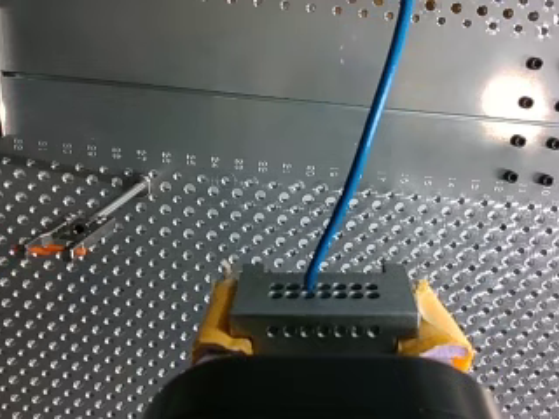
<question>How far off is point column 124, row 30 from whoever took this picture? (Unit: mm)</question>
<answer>419</answer>
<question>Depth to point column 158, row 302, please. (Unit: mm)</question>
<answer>482</answer>
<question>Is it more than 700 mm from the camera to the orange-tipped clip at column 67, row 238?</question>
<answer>No.</answer>
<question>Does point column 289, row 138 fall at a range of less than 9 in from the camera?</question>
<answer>No.</answer>
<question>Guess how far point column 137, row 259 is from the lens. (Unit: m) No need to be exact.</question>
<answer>0.47</answer>
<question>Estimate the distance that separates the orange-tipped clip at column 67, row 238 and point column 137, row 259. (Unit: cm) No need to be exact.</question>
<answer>16</answer>
